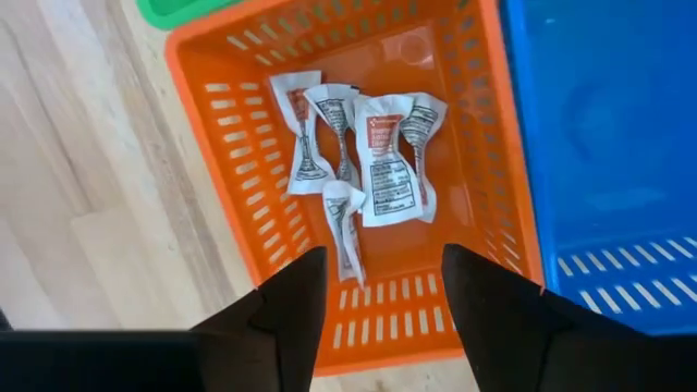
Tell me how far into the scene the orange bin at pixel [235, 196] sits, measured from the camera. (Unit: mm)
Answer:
Depth: 141 millimeters.
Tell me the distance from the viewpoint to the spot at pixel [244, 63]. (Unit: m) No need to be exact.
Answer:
The spot at pixel [244, 63] sits about 0.16 meters away.
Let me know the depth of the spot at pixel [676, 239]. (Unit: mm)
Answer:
Approximately 166 millimeters.
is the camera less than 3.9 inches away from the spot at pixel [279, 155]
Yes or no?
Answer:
No.
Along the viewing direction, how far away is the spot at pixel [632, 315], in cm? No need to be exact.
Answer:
14 centimeters or so.
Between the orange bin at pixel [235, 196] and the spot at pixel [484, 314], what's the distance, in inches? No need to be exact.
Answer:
It's about 4 inches.
